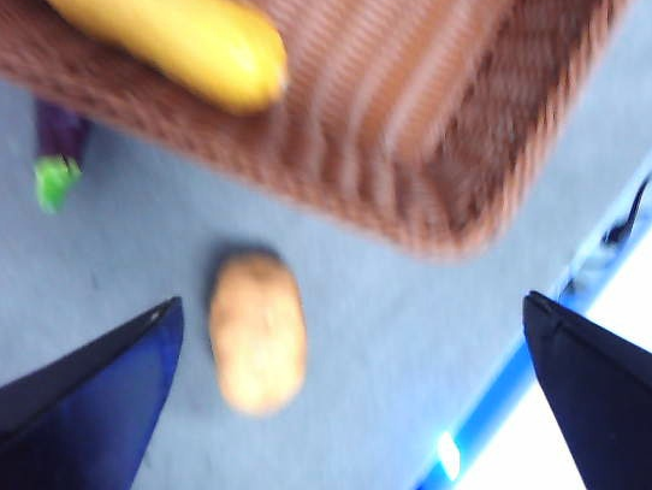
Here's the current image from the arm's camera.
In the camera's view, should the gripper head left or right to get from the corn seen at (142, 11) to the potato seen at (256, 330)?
Right.
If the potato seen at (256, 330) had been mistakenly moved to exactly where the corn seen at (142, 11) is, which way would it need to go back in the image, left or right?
Right.
